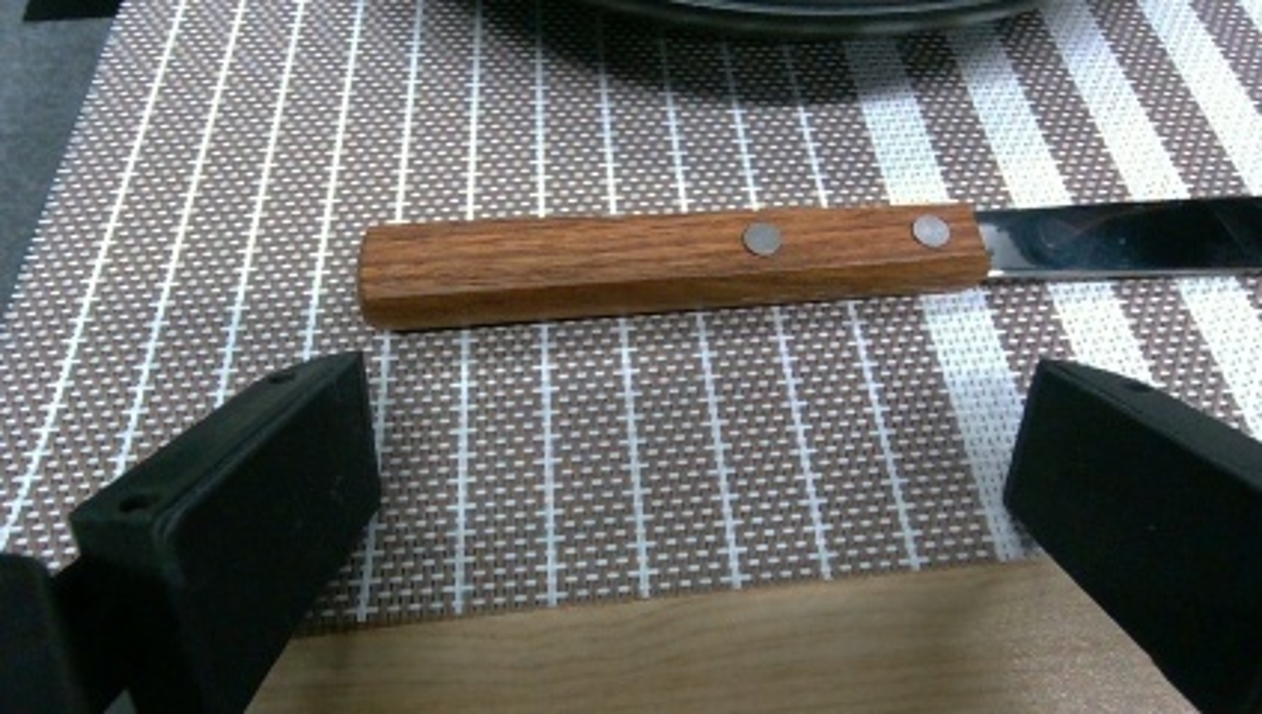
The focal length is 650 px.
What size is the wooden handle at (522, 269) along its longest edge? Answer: 0.096 m
